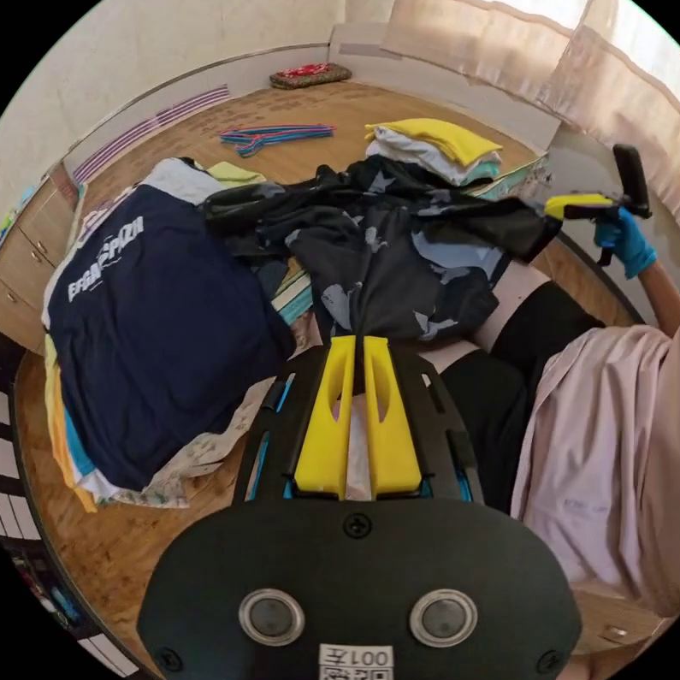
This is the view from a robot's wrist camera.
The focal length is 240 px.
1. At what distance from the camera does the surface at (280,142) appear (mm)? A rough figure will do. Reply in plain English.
Close to 687 mm.
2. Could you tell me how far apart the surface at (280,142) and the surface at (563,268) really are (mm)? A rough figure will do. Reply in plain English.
Roughly 1756 mm in a straight line.
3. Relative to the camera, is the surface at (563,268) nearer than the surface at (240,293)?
no
